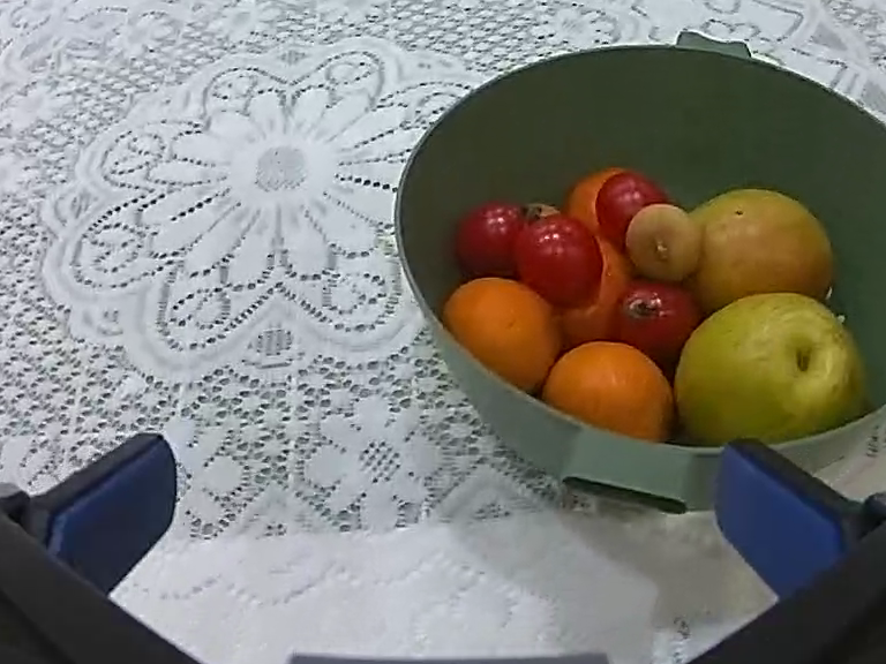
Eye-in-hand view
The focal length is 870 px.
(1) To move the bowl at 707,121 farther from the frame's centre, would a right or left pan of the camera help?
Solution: left
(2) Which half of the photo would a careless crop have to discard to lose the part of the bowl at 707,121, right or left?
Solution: right
